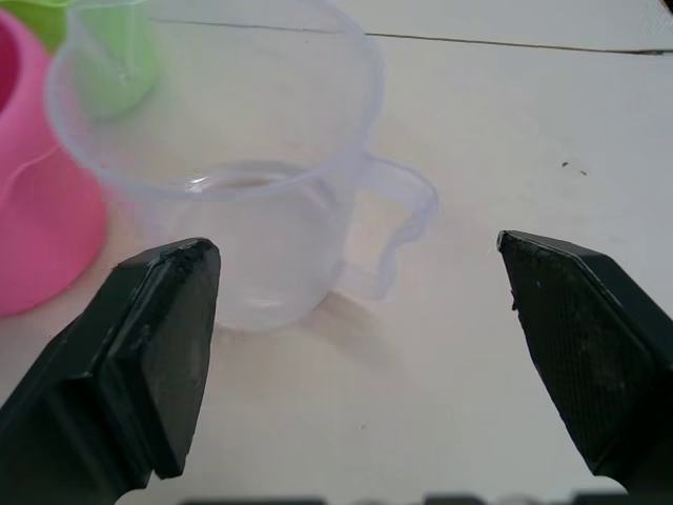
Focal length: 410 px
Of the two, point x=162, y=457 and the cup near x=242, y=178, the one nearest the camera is point x=162, y=457.
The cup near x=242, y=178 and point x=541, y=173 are sixteen centimetres apart.
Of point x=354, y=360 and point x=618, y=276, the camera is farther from point x=354, y=360.
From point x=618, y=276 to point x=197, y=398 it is eight centimetres.
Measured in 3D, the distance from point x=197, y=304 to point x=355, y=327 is ten centimetres.
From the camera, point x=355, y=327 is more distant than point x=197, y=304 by nine centimetres.
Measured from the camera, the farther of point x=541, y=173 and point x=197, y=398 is point x=541, y=173.
